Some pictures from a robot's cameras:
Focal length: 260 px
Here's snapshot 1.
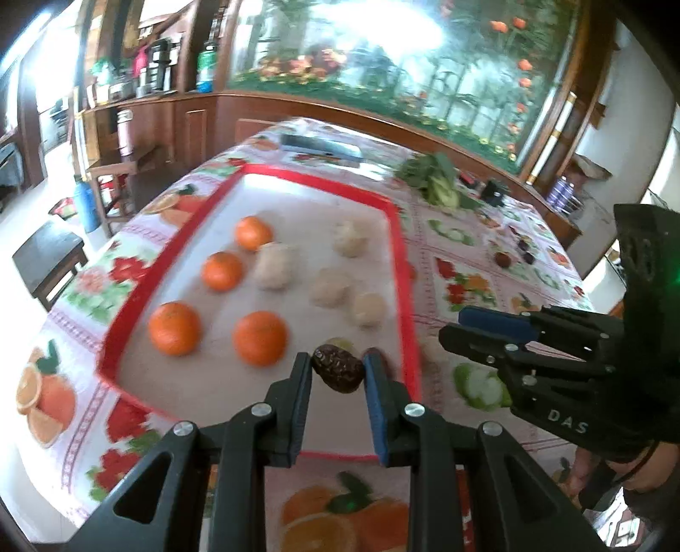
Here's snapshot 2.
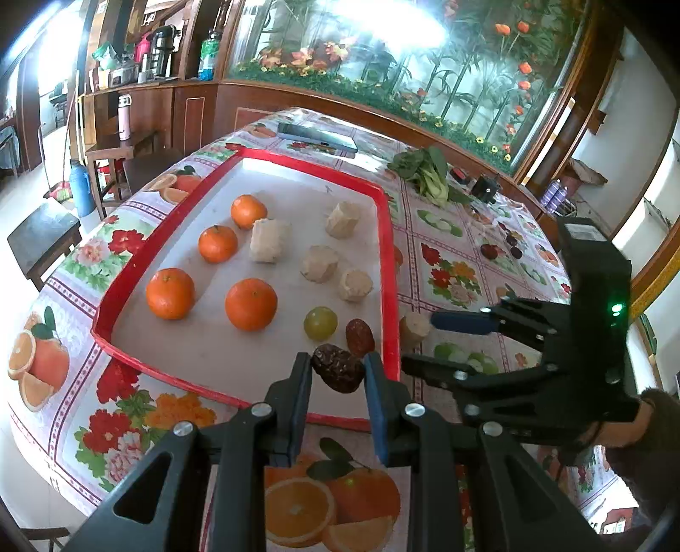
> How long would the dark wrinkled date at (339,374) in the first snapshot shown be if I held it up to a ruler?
1.0 inches
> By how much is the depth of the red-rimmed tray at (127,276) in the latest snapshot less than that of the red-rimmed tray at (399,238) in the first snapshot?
4.7 inches
